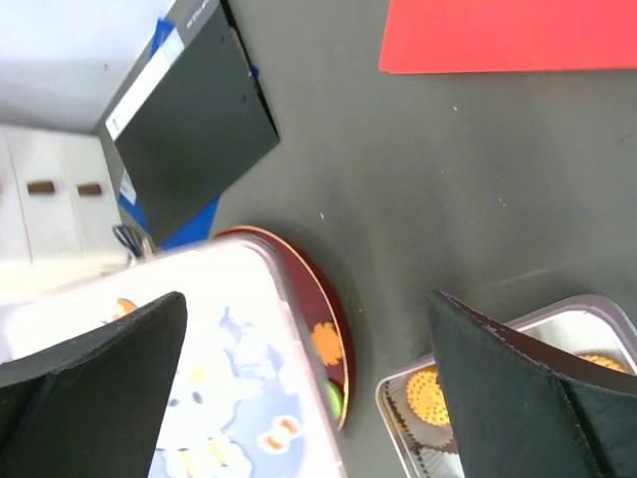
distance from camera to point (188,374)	23cm.
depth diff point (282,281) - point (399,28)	-15cm.
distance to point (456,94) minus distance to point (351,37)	-6cm.
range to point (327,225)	43cm.
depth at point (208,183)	55cm.
